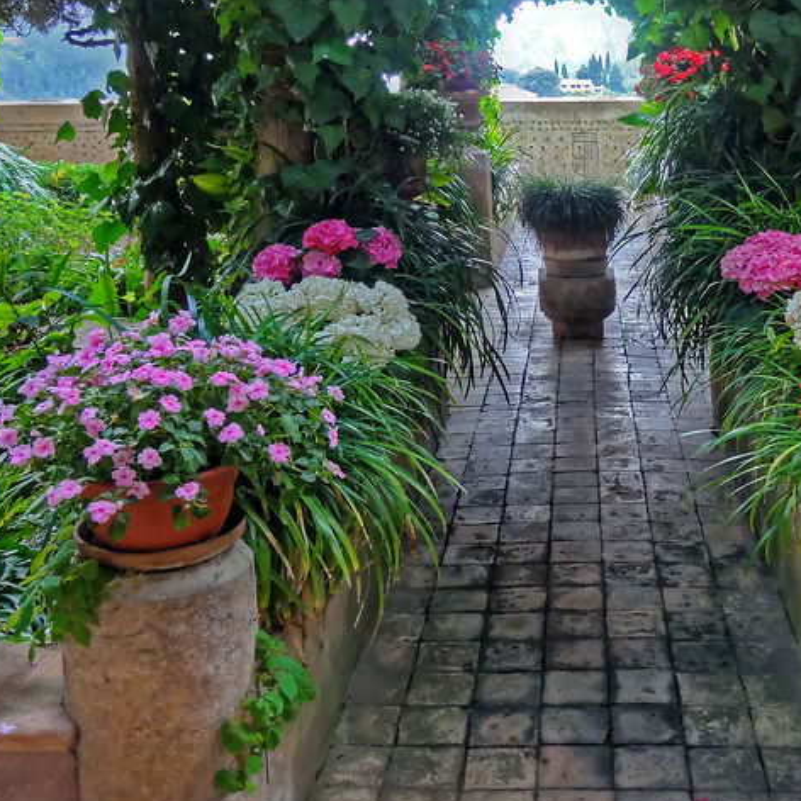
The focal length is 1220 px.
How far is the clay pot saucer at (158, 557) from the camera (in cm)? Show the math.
Edge pixels: (73, 541), (244, 533)
Real size ≈ 28.2 cm
Size in the image = √((244 − 73)² + (541 − 533)²) = 171 px
Depth = focal length × real size / size in the image = 1220 × 28.2 / 171 = 201.2 cm
